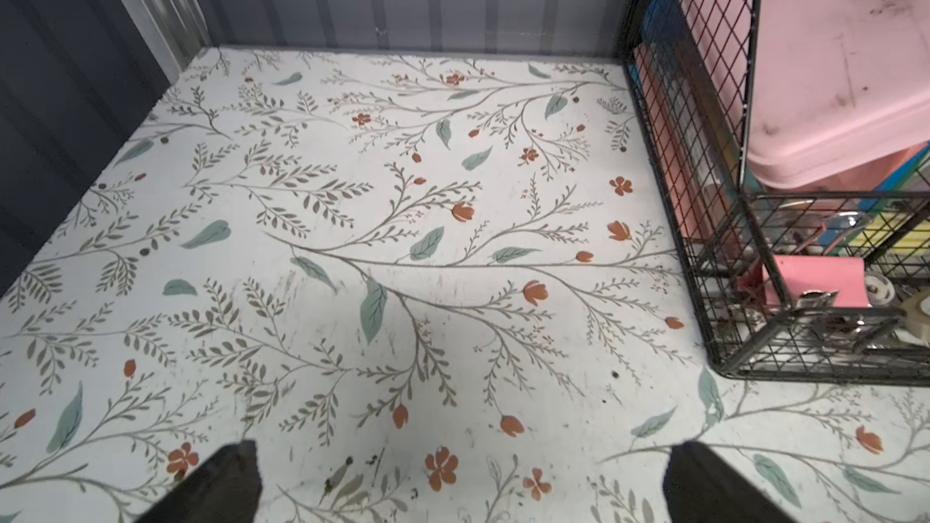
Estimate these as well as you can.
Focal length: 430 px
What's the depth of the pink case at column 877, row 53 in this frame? 184 millimeters
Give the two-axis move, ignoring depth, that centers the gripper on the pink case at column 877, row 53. 180 millimeters to the right / 64 millimeters up
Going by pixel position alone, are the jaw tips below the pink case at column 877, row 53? yes
